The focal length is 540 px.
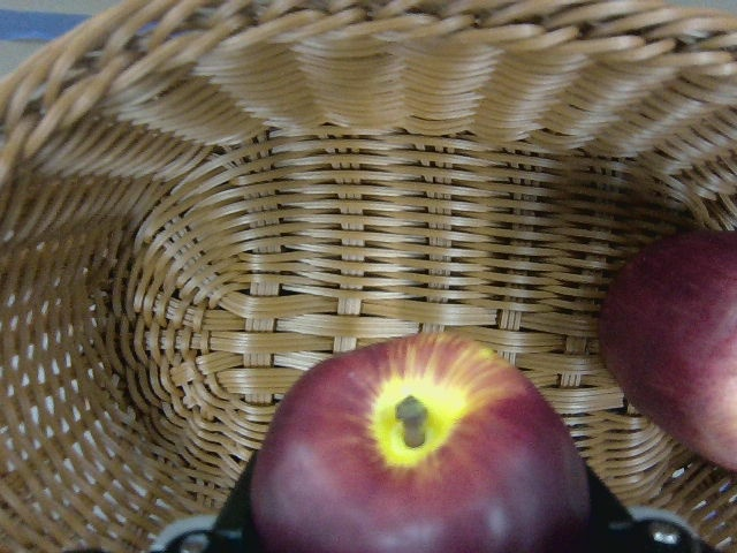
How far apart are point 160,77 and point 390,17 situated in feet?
0.194

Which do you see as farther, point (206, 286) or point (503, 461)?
point (206, 286)

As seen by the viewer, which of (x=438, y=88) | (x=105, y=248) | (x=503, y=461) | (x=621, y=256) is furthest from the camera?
(x=621, y=256)

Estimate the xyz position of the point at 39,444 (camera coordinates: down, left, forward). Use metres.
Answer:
(0.057, 0.113, 0.182)

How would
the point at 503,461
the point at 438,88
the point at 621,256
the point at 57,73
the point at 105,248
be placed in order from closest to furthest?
1. the point at 503,461
2. the point at 57,73
3. the point at 438,88
4. the point at 105,248
5. the point at 621,256

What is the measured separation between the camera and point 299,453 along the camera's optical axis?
113mm

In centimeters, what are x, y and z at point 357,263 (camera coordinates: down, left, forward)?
(-0.5, 0.5, 20.5)

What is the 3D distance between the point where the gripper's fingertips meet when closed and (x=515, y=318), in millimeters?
86

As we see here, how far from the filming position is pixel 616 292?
201 mm

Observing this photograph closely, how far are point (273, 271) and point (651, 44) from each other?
14.1cm

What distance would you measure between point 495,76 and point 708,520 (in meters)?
0.220

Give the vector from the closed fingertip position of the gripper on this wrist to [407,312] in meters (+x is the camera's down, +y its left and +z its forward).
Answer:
(-0.043, -0.003, 0.053)

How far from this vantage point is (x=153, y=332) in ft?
0.678

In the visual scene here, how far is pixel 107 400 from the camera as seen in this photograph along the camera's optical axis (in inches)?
8.28

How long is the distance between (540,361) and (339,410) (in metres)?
0.135

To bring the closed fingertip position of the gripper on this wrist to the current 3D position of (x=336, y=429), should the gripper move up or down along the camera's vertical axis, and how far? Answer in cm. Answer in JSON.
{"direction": "up", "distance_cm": 2.5}

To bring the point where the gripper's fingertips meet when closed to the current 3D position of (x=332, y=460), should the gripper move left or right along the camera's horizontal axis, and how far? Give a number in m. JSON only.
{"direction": "left", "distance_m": 0.020}

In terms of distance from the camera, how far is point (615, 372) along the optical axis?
7.83 inches

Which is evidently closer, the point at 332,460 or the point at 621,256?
the point at 332,460

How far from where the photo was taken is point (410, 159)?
199 millimetres

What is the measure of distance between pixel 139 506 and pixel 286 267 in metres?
0.110

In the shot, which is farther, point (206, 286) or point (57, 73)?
point (206, 286)

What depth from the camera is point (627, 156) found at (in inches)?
8.12

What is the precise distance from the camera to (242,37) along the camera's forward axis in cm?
12.7

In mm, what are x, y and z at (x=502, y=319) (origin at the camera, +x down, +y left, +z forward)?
(18, -54, 219)

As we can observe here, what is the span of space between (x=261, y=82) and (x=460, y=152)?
82 millimetres

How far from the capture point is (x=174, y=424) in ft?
0.731
